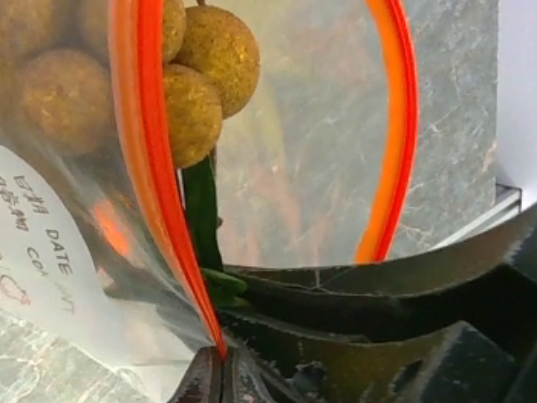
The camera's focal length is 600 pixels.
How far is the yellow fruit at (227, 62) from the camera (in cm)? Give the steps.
Physical size ≈ 2.3 cm
Opposite edges: (186, 16), (254, 91)
Apparent size = √((254 − 186)² + (91 − 16)²) = 101 px
Depth = focal length × physical size ÷ apparent size = 600 × 2.3 ÷ 101 = 13.7 cm
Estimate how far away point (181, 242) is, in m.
0.124
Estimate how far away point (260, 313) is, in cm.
17.5
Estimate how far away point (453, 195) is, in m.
0.619
